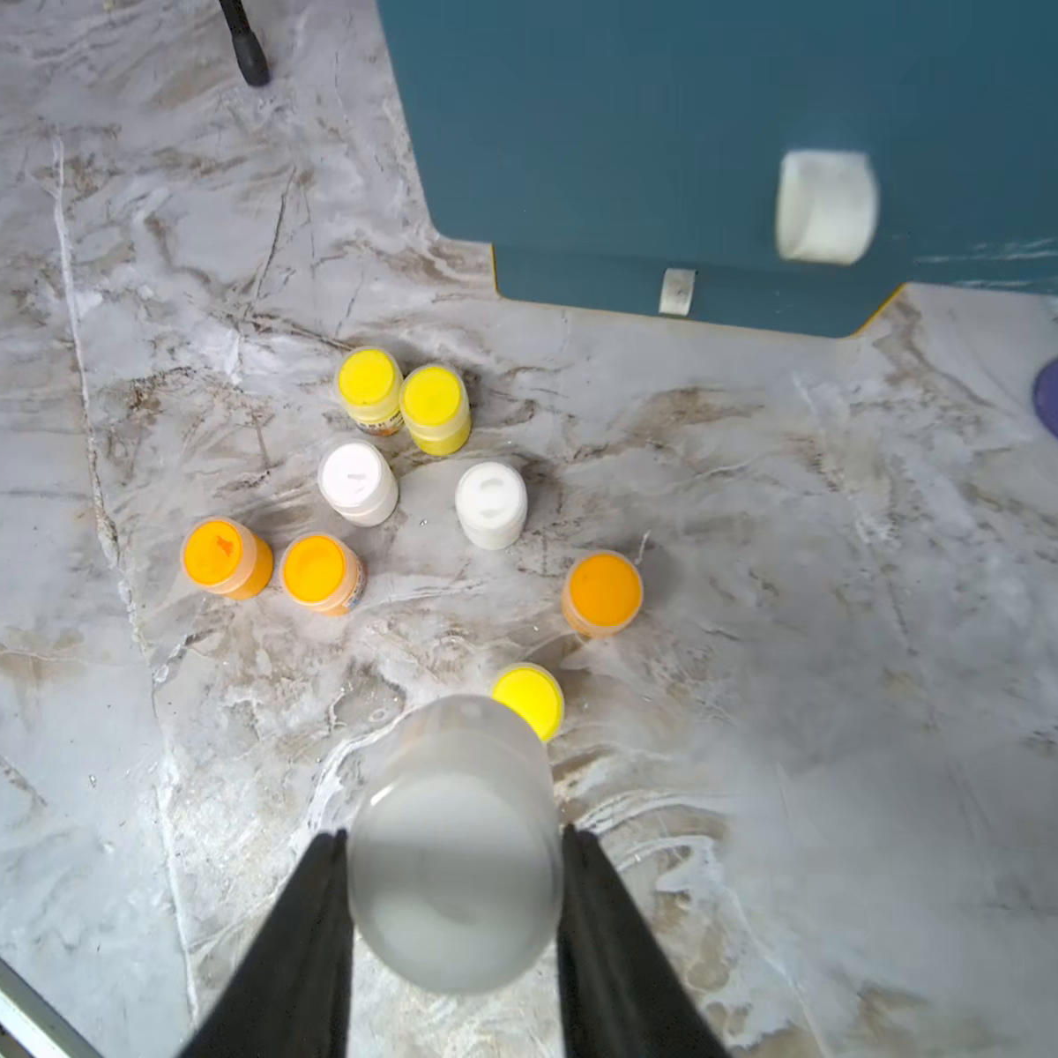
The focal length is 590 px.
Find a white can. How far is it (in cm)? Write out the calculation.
Location: (354, 475)
Endpoints: (329, 503), (387, 465)
Span in pixels = √((387 - 329)² + (503 - 465)²) = 69 px
Actual span ≈ 3.2 cm
Depth = focal length · actual span / span in pixels = 590 · 3.2 / 69 = 27.4 cm
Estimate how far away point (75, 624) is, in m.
0.317
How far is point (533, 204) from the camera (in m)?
0.152
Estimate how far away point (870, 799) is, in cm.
25.6
